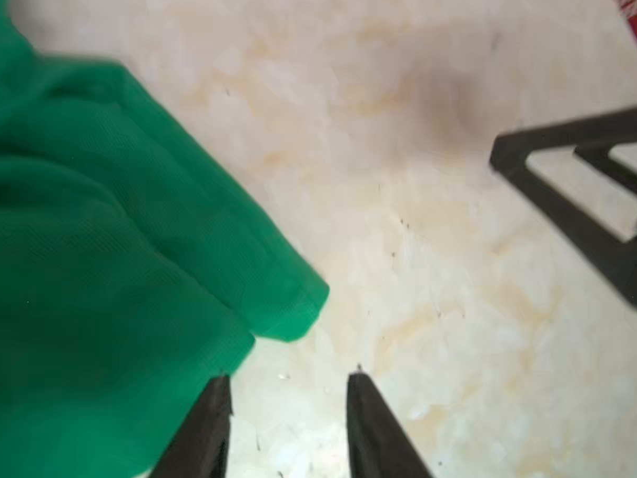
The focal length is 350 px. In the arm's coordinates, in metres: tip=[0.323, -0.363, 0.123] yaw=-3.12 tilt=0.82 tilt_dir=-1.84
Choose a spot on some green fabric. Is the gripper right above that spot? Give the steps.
Green fabric: at (29, 266)
Spot straight below the gripper: (230, 361)
Error right in the image: about -0.093 m
Error up in the image: about 0.040 m
Image right, in the arm's axes = (cos(yaw), sin(yaw)) = (cos(-3.12), sin(-3.12)) = (-1.000, -0.022)
Image up, in the arm's axes = (-sin(yaw), cos(yaw)) = (0.022, -1.000)
Move = error right * image right + error up * image up = -0.093 * (-1.000, -0.022) + 0.040 * (0.022, -1.000) = (0.094, -0.038) m
New position = tip + move = (0.323, -0.363) + (0.094, -0.038) = (0.417, -0.401) m
Distance to move = sqrt(0.094^2 + (-0.038)^2) = 0.101 m
Lined up (within 0.02 m)? 0.101 >= 0.02, so no
